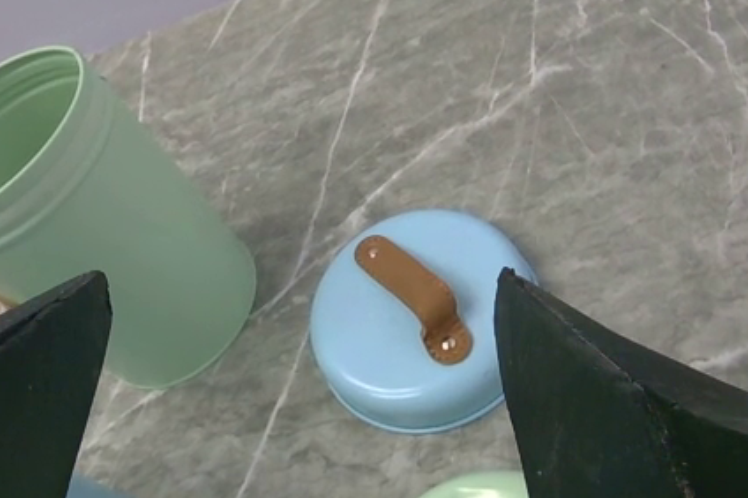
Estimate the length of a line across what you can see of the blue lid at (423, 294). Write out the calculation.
Real size ≈ 10.5 cm
Opposite edges: (387, 427), (446, 211)
Size in pixels = √((446 − 387)² + (427 − 211)²) = 224 px
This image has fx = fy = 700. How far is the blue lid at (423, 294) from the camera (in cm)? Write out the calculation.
Distance = focal length × real size / size in pixels = 700 × 10.5 / 224 = 32.8 cm
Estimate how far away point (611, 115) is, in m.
0.363
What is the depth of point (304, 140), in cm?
45.1
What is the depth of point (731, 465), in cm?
6.1
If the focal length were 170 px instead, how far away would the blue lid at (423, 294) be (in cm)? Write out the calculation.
Distance = focal length × real size / size in pixels = 170 × 10.5 / 224 = 8.0 cm
